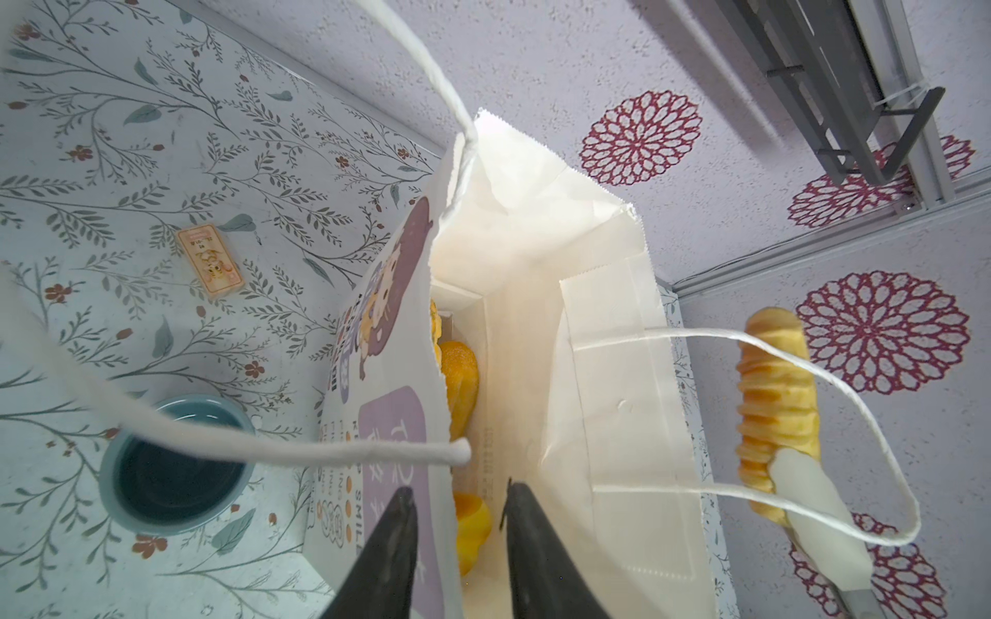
The small tan card at [201, 241] never gets reached by a sideways scan starting at the image centre if the scan goes which way, left or right? Answer: right
To get the small tan card at [201, 241] more centred, should the arm rotate the camera a bit left? Answer: yes
